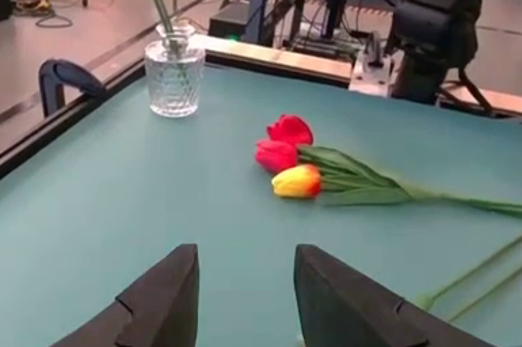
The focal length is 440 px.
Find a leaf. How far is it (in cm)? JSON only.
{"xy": [373, 195], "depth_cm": 41.7}
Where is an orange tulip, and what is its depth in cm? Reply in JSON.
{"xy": [297, 180], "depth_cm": 40.8}
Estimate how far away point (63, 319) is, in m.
0.300
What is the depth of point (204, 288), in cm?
32.8
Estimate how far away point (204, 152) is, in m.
0.474
